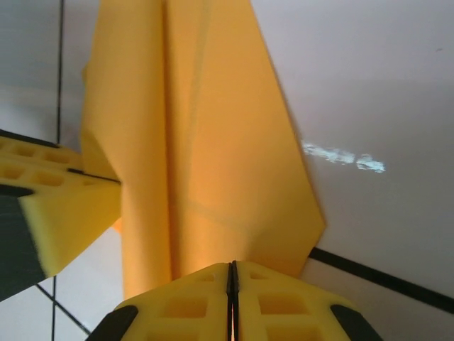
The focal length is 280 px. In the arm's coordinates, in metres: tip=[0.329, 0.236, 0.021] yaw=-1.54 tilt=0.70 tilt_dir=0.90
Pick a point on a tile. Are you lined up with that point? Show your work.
Tile: at (399, 317)
Going straight down, the gripper lands at: (245, 268)
Offset right in the picture ≈ 0.048 m
Offset up in the picture ≈ -0.004 m
Picture right, in the arm's axes = (cos(yaw), sin(yaw)) = (cos(-1.54), sin(-1.54)) = (0.031, -1.000)
Picture up, in the arm's axes = (-sin(yaw), cos(yaw)) = (1.000, 0.031)
Move = offset right · picture right + offset up · picture up = 0.048 · (0.031, -1.000) + (-0.004) · (1.000, 0.031) = (-0.003, -0.048) m
Goal = tip + move = (0.329, 0.236) + (-0.003, -0.048) = (0.326, 0.188) m
Distance to move = √((-0.003)² + (-0.048)²) = 0.048 m
Lined up (within 0.02 m)? 0.048 ≥ 0.02, so no
